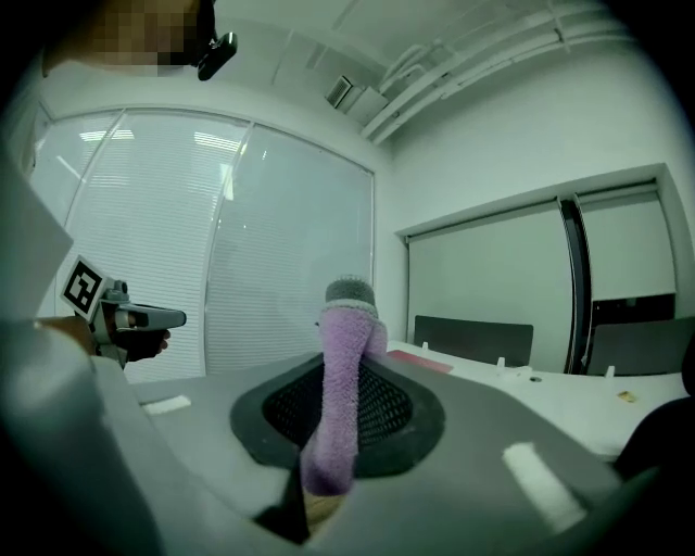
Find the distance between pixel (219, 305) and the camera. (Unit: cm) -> It's about 83.5 centimetres away.
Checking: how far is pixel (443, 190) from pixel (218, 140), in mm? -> About 1836 millimetres apart.
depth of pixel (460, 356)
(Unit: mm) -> I'd estimate 907 millimetres.
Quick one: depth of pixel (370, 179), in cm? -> It's roughly 158.1 centimetres from the lens.
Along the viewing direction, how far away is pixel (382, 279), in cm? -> Roughly 148.8 centimetres from the viewpoint.
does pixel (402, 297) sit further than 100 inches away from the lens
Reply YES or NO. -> NO.
